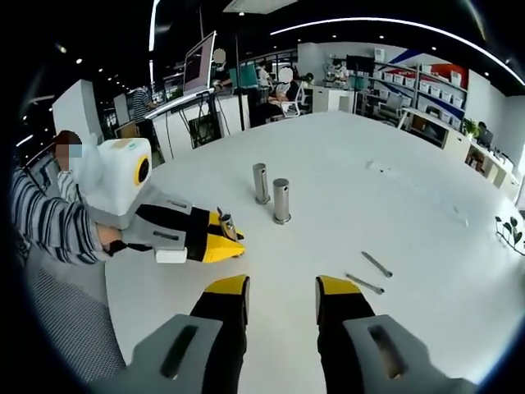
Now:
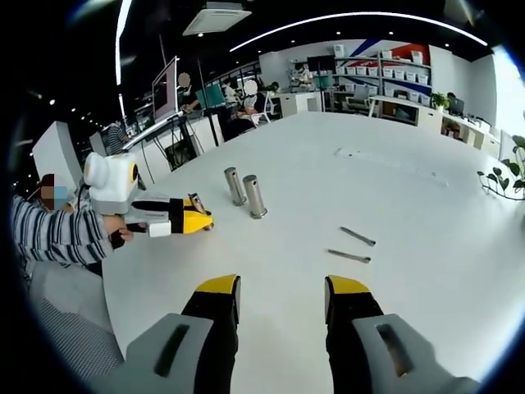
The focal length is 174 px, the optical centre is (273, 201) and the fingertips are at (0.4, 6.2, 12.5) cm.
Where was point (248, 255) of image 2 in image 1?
[266, 262]
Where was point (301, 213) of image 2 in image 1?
[325, 226]
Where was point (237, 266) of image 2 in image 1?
[252, 270]
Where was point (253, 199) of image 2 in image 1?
[279, 204]
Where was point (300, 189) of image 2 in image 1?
[328, 198]
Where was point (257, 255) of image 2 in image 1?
[274, 265]
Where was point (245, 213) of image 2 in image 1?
[268, 214]
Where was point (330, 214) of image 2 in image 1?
[353, 234]
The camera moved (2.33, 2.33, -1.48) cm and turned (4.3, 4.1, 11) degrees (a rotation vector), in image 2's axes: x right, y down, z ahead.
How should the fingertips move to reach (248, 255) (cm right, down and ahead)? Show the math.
In image 1: (266, 262)
Lens distortion: small
With the camera's turn undone = (266, 262) rotated by (-4.3, -4.1, -11) degrees = (267, 279)
Shift in y = 279 - 255 = 24 px
Pixels from centre = 279 - 201 = 78 px
Depth = (focal length · move down - pixels from centre · move ahead) / shift = (174 · 2.33 - 78 · (-1.48)) / 24 = (405.42 - (-115.44)) / 24 = 520.86 / 24 = 21.7 cm
Right of the camera ≈ -3.2 cm
Down from the camera ≈ 7.1 cm
Offset = (right, down, depth) - fingertips = (-3.2, 7.1, 21.7) - (0.4, 6.2, 12.5) = (-3.6, 0.9, 9.2) cm
Between the fingers? no
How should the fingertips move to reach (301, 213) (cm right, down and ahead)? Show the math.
In image 1: (325, 226)
Lens distortion: small
With the camera's turn undone = (325, 226) rotated by (-4.3, -4.1, -11) degrees = (317, 230)
Shift in y = 230 - 213 = 17 px
Pixels from centre = 230 - 201 = 29 px
Depth = (focal length · move down - pixels from centre · move ahead) / shift = (174 · 2.33 - 29 · (-1.48)) / 17 = (405.42 - (-42.92)) / 17 = 448.34 / 17 = 26.4 cm
Right of the camera = (x - centre x) · depth / focal length = (301 - 273) · 26.4 / 174 = 4.2 cm
Down from the camera = (y - centre y) · depth / focal length = (213 - 201) · 26.4 / 174 = 1.8 cm
Offset = (right, down, depth) - fingertips = (4.2, 1.8, 26.4) - (0.4, 6.2, 12.5) = (3.8, -4.4, 13.9) cm
Between the fingers? no
